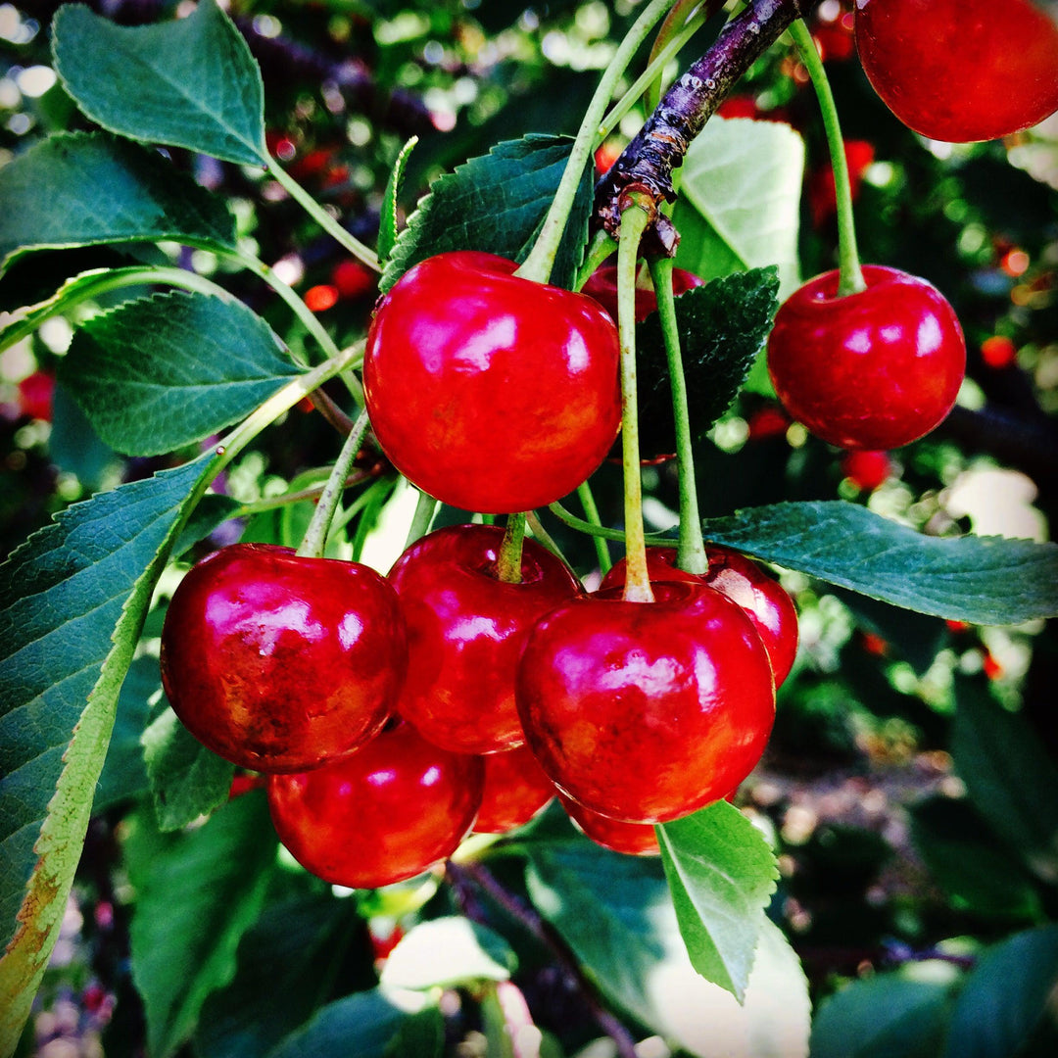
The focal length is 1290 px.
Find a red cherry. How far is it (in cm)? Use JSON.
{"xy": [491, 383], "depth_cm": 9.9}
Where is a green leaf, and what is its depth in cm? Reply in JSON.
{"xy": [172, 369], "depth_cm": 15.1}
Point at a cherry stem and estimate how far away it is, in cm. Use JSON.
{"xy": [630, 397], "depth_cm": 10.4}
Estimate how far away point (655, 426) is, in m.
0.131
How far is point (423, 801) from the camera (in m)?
0.126
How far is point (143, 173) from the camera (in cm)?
15.7
